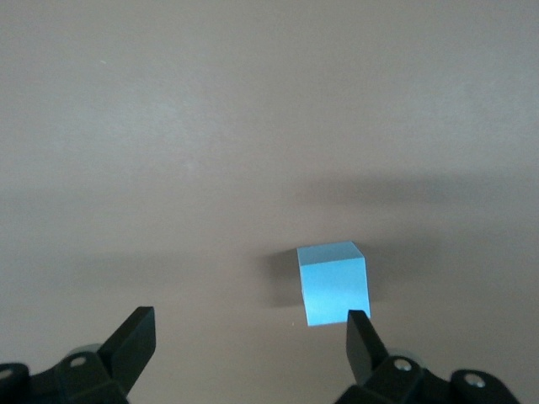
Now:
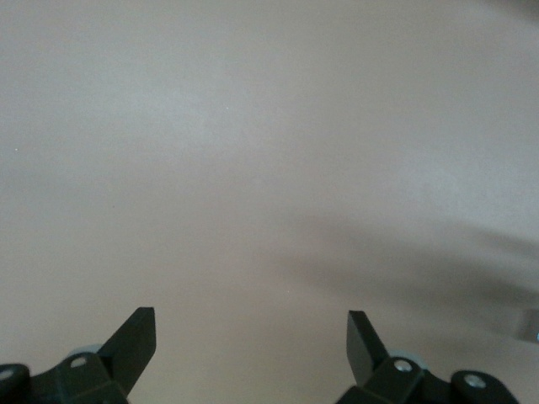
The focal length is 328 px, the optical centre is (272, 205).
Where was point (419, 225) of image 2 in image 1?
[475, 154]
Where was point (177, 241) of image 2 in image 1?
[97, 293]
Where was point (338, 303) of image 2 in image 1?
[376, 318]
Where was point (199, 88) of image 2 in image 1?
[45, 40]
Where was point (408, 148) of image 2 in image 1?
[420, 29]
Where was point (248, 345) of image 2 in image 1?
out of view
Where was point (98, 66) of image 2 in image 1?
out of view
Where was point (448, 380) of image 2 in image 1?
on the gripper
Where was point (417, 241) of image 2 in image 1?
[478, 183]
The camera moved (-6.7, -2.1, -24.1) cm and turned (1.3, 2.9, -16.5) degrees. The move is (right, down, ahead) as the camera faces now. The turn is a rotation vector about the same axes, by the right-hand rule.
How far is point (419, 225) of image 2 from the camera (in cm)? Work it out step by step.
Match in image 1: (475, 154)
Lens distortion: small
Without the rotation = (475, 154) rotated by (-1.3, -2.9, 16.5) degrees = (457, 218)
Parallax in x = 457 - 419 = 38 px
Pixels from centre = 457 - 272 = 185 px
Depth = (focal length · move right - pixels from centre · move ahead) / parallax = (328 · (-6.7) - 185 · (-24.1)) / 38 = (-2197.6 - (-4458.5)) / 38 = 2260.9 / 38 = 59.5 cm
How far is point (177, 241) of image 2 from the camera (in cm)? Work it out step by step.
Match in image 1: (97, 293)
Lens distortion: small
Without the rotation = (97, 293) rotated by (-1.3, -2.9, 16.5) degrees = (55, 246)
Parallax in x = 55 - 177 = -122 px
Pixels from centre = 55 - 272 = -217 px
Depth = (focal length · move right - pixels from centre · move ahead) / parallax = (328 · (-6.7) - (-217) · (-24.1)) / (-122) = (-2197.6 - 5229.7) / (-122) = -7427.3 / (-122) = 60.9 cm
